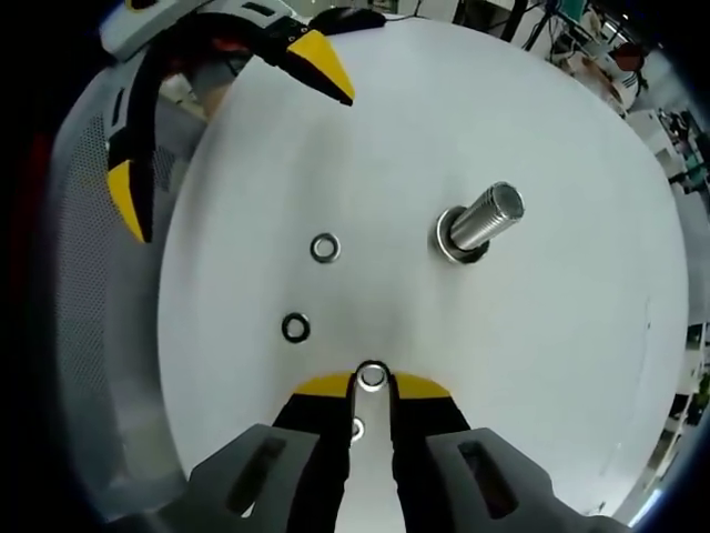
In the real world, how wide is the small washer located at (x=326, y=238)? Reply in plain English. Roughly 20mm.
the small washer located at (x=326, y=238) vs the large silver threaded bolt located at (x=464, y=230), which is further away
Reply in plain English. That's the small washer.
